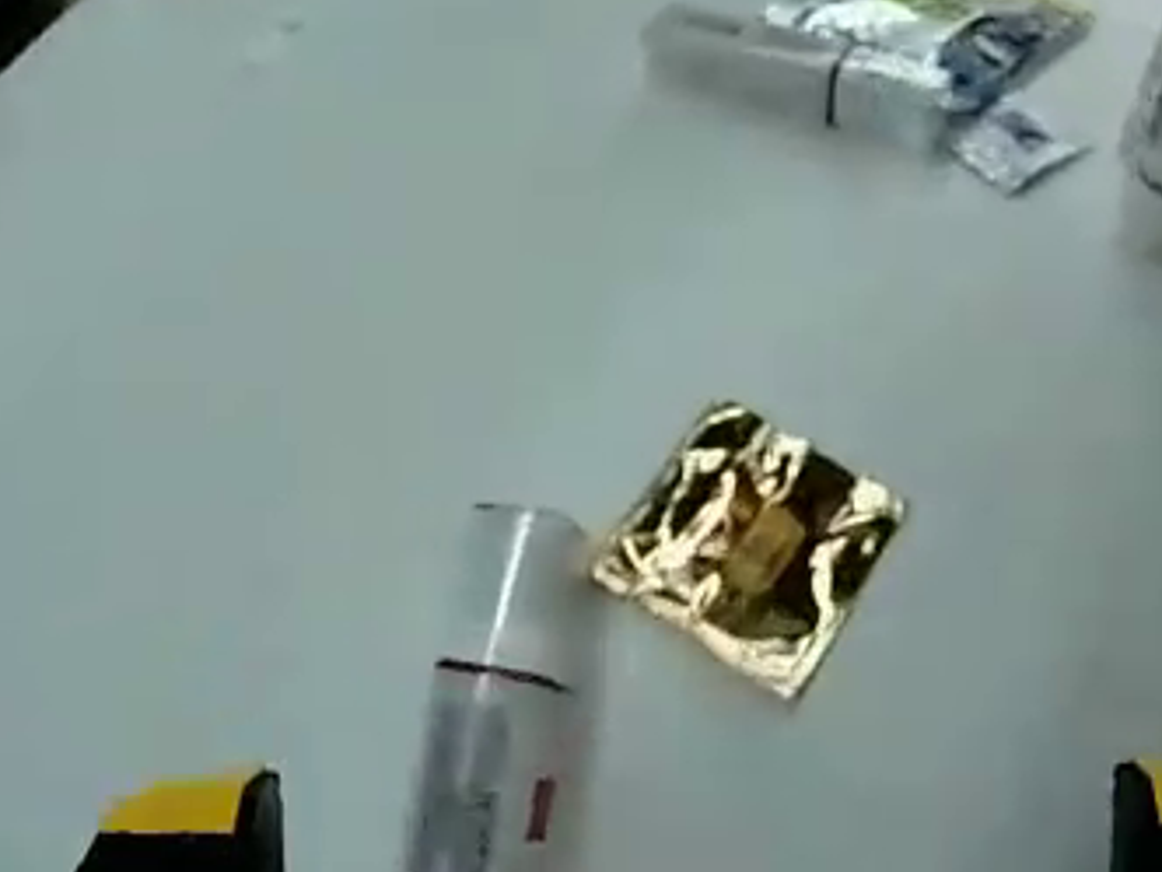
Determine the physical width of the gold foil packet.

approx. 2.5in

